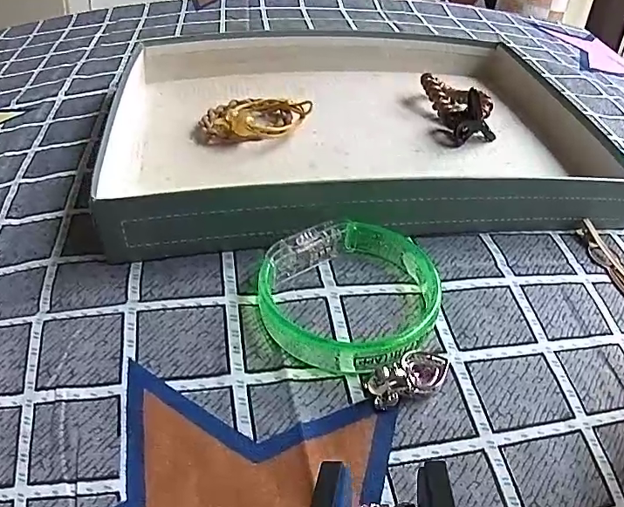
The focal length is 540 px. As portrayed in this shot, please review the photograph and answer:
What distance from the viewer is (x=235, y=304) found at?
0.733 ft

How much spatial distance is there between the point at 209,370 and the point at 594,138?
0.899 feet

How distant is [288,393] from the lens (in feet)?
0.628

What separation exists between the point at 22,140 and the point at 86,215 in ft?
0.394

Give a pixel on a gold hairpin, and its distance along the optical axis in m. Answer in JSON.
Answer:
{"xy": [615, 258], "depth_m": 0.257}

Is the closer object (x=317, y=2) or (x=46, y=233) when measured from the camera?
(x=46, y=233)

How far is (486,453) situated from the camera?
6.90 inches

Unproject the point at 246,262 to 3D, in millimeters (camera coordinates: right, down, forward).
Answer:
(-30, 4, 242)

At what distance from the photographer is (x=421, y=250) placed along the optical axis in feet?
0.772

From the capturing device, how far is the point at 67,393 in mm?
187

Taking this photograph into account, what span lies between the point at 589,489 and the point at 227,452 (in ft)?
0.433

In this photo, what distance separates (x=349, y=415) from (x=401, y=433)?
0.064 feet

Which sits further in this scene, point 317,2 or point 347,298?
point 317,2

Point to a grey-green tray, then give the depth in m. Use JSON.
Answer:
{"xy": [364, 208], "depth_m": 0.244}

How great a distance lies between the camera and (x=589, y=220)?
27.1cm

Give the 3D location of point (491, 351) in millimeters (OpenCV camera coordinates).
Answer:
(74, 40, 211)

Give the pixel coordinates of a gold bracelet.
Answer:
(253, 121)

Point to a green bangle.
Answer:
[349,302]

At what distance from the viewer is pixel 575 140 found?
1.073 ft

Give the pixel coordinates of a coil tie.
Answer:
(458, 110)

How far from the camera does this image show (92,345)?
20.6 centimetres

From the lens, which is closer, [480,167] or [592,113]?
[480,167]

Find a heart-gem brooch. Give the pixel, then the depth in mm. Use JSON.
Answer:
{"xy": [410, 376], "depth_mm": 193}
